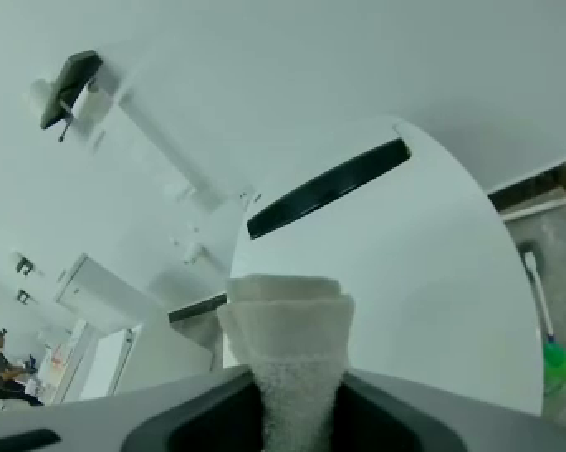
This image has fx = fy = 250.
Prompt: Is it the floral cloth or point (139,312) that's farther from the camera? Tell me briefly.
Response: The camera can't see the floral cloth from here.

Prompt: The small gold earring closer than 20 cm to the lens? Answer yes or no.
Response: I'd need a view that shows the small gold earring, and this one doesn't.

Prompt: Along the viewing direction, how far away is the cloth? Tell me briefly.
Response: Seen from the camera, the cloth lies at a depth of 8.2 cm.

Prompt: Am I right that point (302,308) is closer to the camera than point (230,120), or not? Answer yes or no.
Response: Yes

